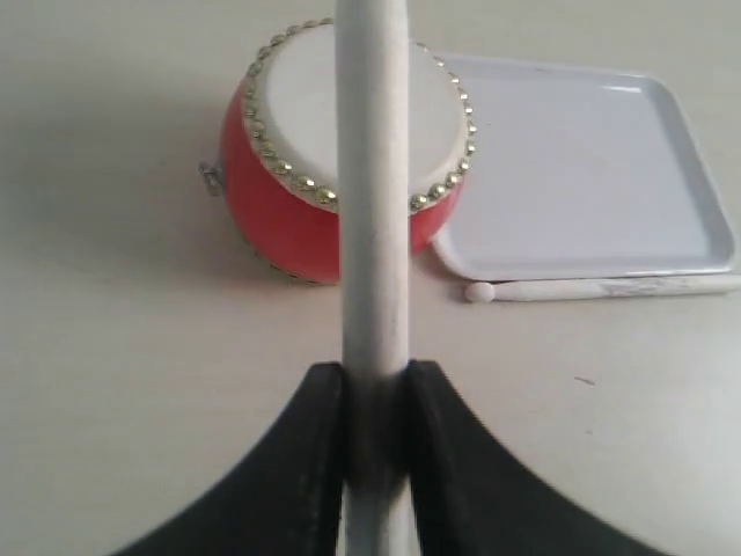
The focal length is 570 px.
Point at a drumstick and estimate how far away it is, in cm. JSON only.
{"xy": [372, 28], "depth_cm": 9.8}
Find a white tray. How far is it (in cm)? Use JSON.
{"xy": [591, 184], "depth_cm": 44.8}
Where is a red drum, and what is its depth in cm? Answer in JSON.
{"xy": [279, 136], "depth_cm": 26.4}
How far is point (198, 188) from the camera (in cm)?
36.1
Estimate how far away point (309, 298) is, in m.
0.349
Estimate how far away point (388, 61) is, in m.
0.100
